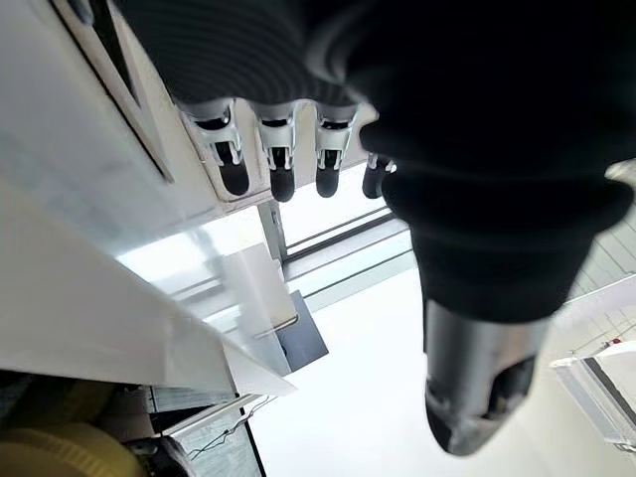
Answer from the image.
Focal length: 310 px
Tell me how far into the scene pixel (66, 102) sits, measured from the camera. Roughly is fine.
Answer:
Its depth is about 0.12 meters.
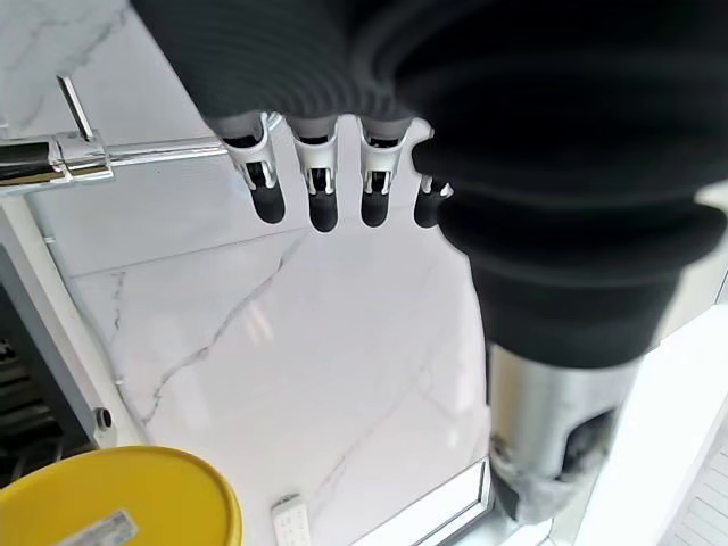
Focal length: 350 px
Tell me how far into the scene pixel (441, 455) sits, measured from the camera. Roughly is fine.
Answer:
Its depth is about 1.03 meters.
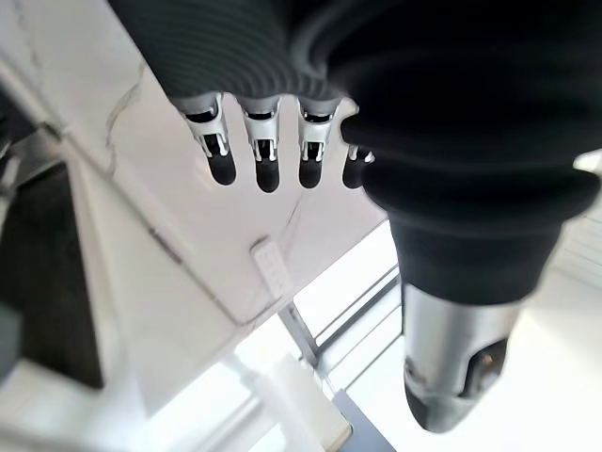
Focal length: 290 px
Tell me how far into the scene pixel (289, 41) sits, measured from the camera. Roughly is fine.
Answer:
Its depth is about 0.06 meters.
